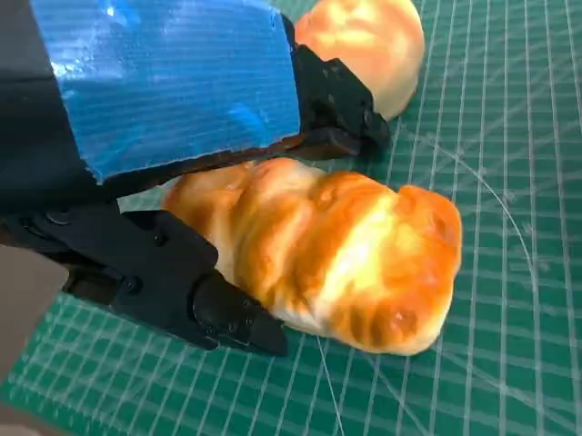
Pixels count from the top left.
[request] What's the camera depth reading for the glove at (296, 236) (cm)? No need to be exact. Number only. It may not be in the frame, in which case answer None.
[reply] None
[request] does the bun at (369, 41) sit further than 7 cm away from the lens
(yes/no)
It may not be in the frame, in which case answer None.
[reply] yes
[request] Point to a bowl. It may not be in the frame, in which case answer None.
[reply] None
